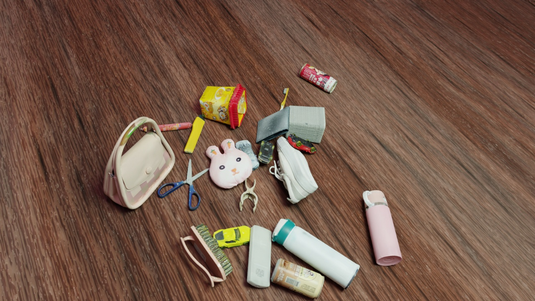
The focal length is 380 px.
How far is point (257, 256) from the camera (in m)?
0.926
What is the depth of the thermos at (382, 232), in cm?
102.4
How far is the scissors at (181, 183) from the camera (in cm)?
104.4
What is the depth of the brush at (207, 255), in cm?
90.3
